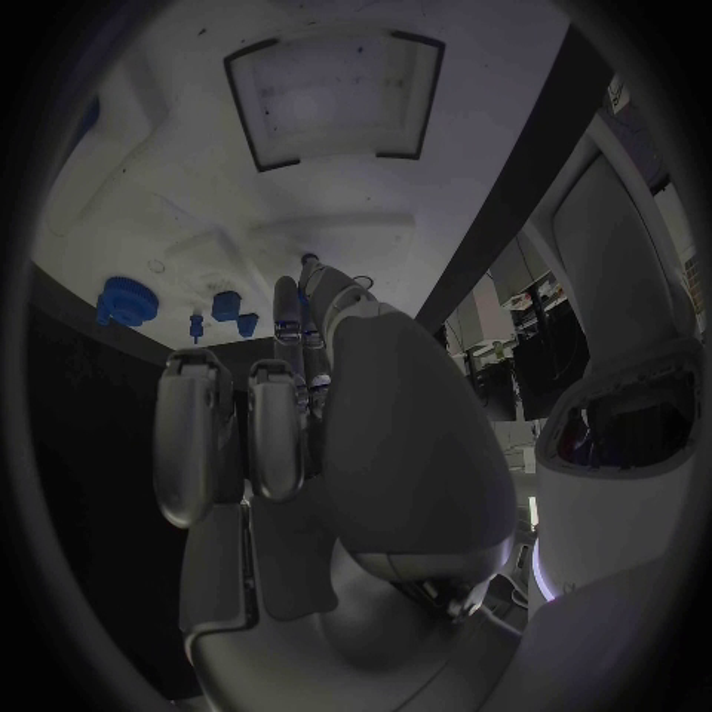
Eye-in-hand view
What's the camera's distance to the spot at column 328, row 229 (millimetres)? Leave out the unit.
111
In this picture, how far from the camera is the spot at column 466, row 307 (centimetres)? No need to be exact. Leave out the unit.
131
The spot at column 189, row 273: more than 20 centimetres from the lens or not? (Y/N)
N.
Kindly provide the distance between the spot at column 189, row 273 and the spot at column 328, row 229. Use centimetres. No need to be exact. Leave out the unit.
12
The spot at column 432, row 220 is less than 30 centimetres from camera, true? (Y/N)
Y.
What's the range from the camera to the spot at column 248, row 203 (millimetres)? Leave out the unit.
91
